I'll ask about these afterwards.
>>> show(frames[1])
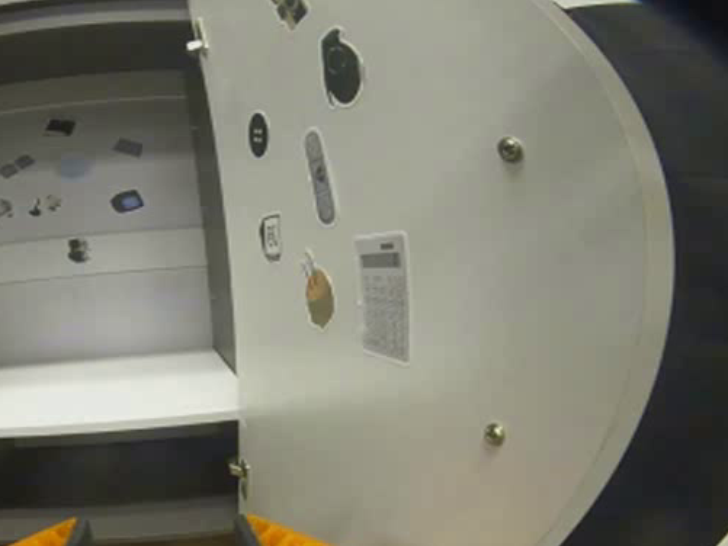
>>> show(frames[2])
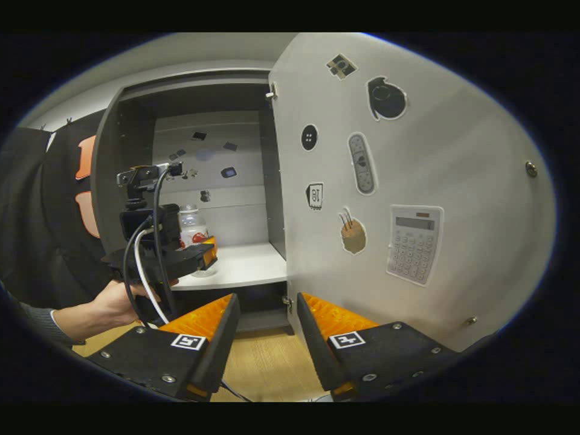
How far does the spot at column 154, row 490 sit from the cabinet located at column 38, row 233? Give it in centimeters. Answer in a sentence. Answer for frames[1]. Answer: The direct distance between the cabinet located at column 38, row 233 and the spot at column 154, row 490 works out to 48.7 cm.
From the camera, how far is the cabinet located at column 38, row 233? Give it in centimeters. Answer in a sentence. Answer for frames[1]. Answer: The cabinet located at column 38, row 233 is at a depth of 56.2 cm.
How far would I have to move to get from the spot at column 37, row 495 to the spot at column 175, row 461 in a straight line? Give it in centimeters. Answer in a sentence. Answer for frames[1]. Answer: Taking depth into account, the spot at column 37, row 495 and the spot at column 175, row 461 are 24.6 cm apart.
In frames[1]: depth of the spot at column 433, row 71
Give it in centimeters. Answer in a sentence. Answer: The spot at column 433, row 71 lies at roughly 14.3 cm from the camera.
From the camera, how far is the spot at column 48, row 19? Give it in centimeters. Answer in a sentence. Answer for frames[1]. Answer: The range from the camera to the spot at column 48, row 19 is 35.4 cm.
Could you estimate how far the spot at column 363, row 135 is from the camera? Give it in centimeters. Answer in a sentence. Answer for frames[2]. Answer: In camera coordinates, the spot at column 363, row 135 has a depth of 13.0 cm.
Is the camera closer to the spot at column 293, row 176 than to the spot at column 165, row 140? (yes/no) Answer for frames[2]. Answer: yes
